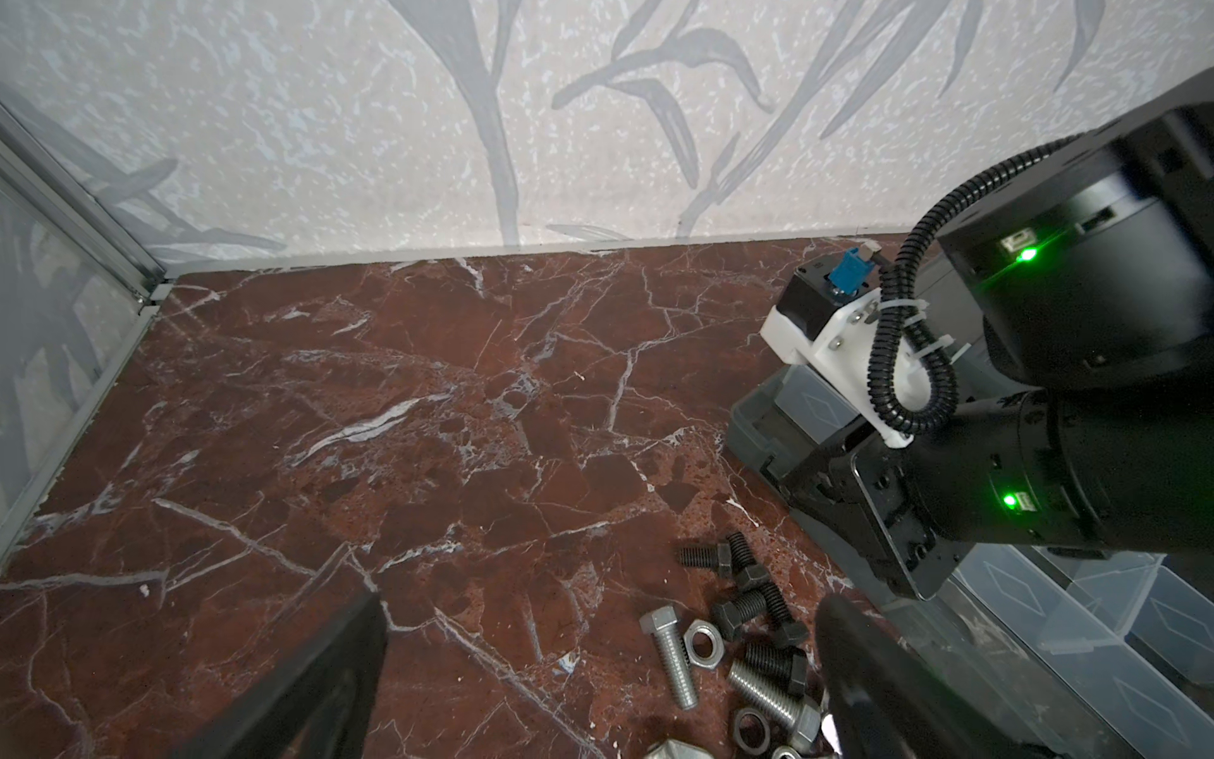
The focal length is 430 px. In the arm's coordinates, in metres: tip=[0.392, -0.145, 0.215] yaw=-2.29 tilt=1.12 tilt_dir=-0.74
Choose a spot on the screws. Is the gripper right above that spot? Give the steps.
Screws: at (671, 656)
Spot straight below the gripper: (586, 688)
Gap right in the picture ≈ 0.051 m
Gap up in the picture ≈ 0.014 m
Picture right, in the arm's axes = (cos(yaw), sin(yaw)) = (cos(-2.29), sin(-2.29)) = (-0.659, -0.752)
Picture up, in the arm's axes = (-sin(yaw), cos(yaw)) = (0.752, -0.659)
Move = gap right × picture right + gap up × picture up = 0.051 × (-0.659, -0.752) + 0.014 × (0.752, -0.659) = (-0.023, -0.048) m
New position = tip + move = (0.392, -0.145) + (-0.023, -0.048) = (0.369, -0.193) m
Distance to move = √((-0.023)² + (-0.048)²) = 0.053 m
Lined up (within 0.02 m)? 0.053 ≥ 0.02, so no
